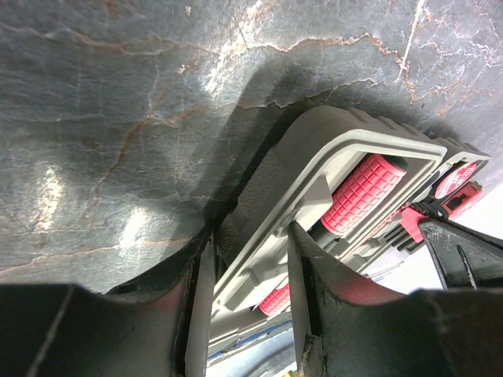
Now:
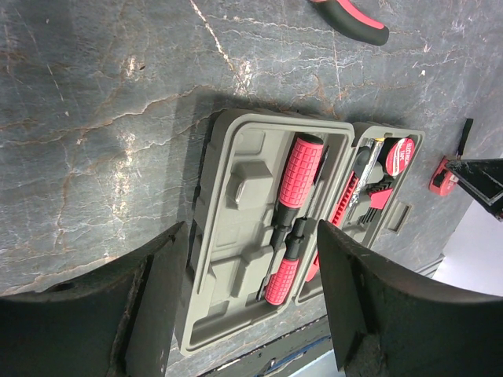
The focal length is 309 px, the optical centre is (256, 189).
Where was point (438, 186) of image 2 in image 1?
[451, 209]
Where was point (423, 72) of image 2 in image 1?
out of view
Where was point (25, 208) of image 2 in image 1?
[54, 159]
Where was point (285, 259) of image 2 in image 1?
hidden
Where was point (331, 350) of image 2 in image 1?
[286, 330]
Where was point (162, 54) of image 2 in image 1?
out of view
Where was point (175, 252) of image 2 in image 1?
on the gripper
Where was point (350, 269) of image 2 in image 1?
on the gripper
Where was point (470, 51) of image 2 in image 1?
out of view
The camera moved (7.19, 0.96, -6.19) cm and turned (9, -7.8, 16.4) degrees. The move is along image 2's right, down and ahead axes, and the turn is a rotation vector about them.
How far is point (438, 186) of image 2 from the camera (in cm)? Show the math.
Match in image 1: (451, 209)
Lens distortion: small
Corrected for the turn = (451, 209) rotated by (-9, 7.8, -16.4) degrees = (522, 193)
Disparity in x = 522 - 438 = 84 px
Pixels from centre = 522 - 256 = 266 px
Depth = (focal length * move right - pixels from centre * move ahead) / disparity = (309 * 7.19 - 266 * (-6.19)) / 84 = (2221.71 - (-1646.54)) / 84 = 3868.25 / 84 = 46.1 cm
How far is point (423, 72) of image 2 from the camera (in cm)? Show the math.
Match in image 1: out of view, so can't triangulate
Depth ≈ 30.7 cm
